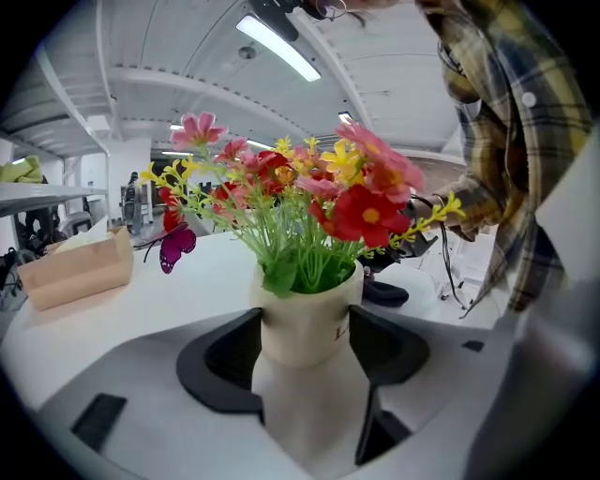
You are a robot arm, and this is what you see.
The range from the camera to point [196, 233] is 835 mm.
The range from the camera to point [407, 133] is 2570 mm.
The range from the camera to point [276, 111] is 2584 mm.
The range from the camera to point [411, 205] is 190 mm.
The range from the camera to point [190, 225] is 822 mm.
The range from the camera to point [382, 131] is 2871 mm.
